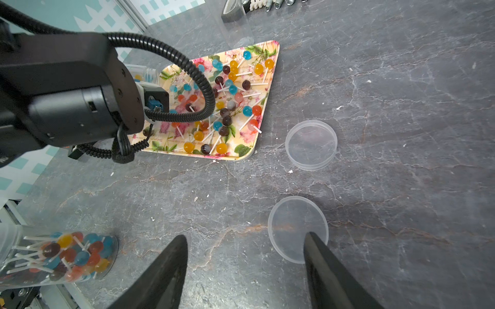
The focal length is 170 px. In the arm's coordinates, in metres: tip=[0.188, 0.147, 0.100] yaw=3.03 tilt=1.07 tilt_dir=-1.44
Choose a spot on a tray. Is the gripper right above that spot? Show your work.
Tray: at (167, 145)
Where the gripper would land: (282, 256)
Offset right in the image: about -0.187 m
Offset up in the image: about 0.160 m
Image right, in the arm's axes = (cos(yaw), sin(yaw)) = (cos(3.03), sin(3.03)) = (-0.994, 0.111)
Image up, in the arm's axes = (-sin(yaw), cos(yaw)) = (-0.111, -0.994)
Move = offset right * image right + offset up * image up = -0.187 * (-0.994, 0.111) + 0.160 * (-0.111, -0.994) = (0.168, -0.180) m
Goal = tip + move = (0.188, 0.147) + (0.168, -0.180) = (0.356, -0.033) m
Length of the move = sqrt(0.168^2 + (-0.180)^2) = 0.246 m
Lined up (within 0.02 m)? 0.246 >= 0.02, so no
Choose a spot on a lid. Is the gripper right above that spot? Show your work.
Lid: at (292, 227)
Where the gripper would land: (282, 256)
Offset right in the image: about 0.013 m
Offset up in the image: about 0.023 m
Image right, in the arm's axes = (cos(yaw), sin(yaw)) = (cos(3.03), sin(3.03)) = (-0.994, 0.111)
Image up, in the arm's axes = (-sin(yaw), cos(yaw)) = (-0.111, -0.994)
Move = offset right * image right + offset up * image up = 0.013 * (-0.994, 0.111) + 0.023 * (-0.111, -0.994) = (-0.015, -0.021) m
Goal = tip + move = (0.188, 0.147) + (-0.015, -0.021) = (0.173, 0.126) m
Length of the move = sqrt((-0.015)^2 + (-0.021)^2) = 0.026 m
Lined up (within 0.02 m)? 0.026 >= 0.02, so no
